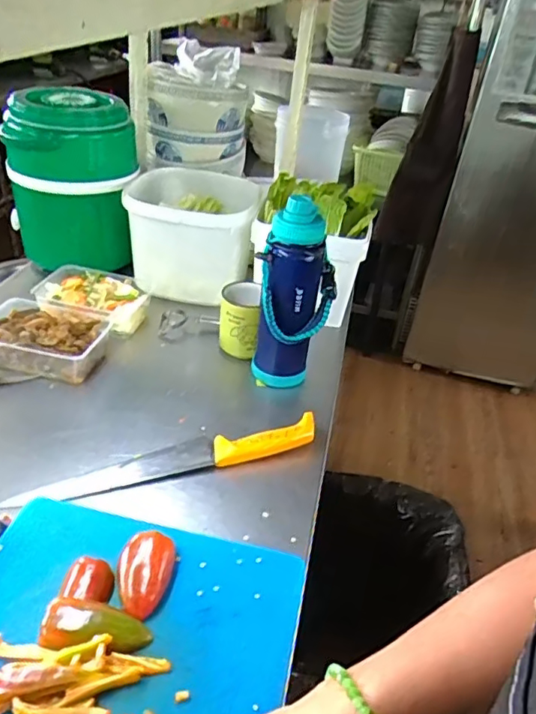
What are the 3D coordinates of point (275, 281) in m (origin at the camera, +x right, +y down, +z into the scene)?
(0.010, -0.098, 0.725)

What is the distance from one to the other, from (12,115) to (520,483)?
69.17 inches

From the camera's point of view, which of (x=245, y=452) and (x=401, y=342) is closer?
(x=245, y=452)

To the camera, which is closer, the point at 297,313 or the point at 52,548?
the point at 52,548

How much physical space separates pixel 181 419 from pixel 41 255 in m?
0.485

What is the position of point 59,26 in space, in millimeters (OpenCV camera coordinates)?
(-80, -127, 217)

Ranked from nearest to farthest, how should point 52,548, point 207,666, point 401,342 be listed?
point 207,666 → point 52,548 → point 401,342

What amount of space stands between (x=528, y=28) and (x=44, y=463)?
1871 mm

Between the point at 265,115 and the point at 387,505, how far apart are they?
167.4cm

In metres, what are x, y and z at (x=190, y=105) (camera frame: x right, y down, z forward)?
(-0.141, -0.455, 1.021)

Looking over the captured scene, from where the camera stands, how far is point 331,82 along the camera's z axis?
2.139 m

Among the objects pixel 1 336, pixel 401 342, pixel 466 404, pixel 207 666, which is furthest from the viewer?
pixel 401 342

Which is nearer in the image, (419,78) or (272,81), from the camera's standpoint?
(419,78)

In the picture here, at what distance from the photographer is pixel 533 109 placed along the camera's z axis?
1.701 metres

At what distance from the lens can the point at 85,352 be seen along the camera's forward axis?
0.757m

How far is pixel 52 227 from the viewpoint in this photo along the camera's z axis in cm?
98.1

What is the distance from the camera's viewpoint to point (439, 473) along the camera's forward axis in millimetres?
1863

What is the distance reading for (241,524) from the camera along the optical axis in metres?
0.618

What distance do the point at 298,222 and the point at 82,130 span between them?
1.479 feet

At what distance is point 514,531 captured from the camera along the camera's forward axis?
1.723 m

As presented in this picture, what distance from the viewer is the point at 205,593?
524mm

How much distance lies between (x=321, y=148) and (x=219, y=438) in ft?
2.640

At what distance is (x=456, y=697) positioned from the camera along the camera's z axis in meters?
0.325
